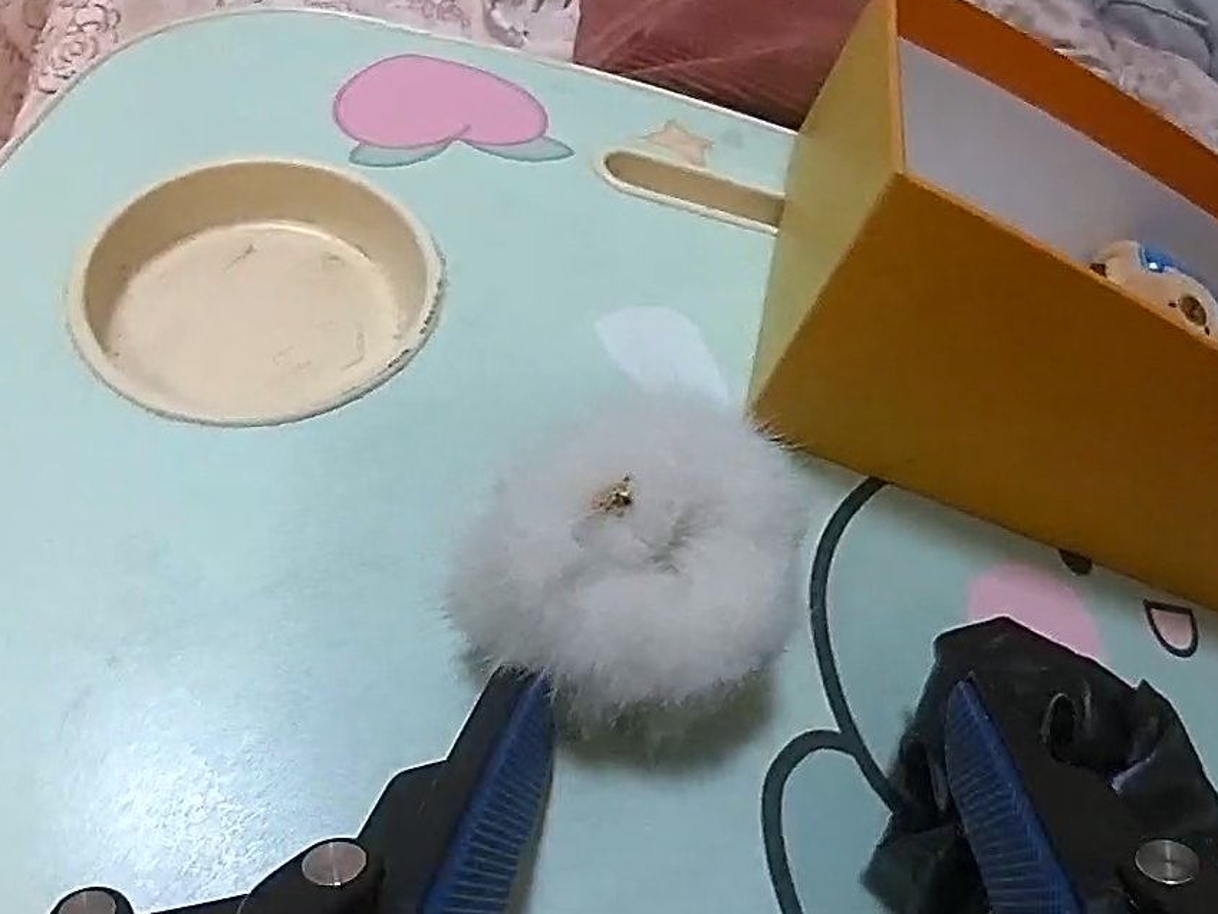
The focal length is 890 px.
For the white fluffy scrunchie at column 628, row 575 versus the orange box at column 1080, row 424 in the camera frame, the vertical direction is down.
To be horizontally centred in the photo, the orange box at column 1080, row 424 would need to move left.
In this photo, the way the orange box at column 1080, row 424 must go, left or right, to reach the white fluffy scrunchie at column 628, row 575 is left.
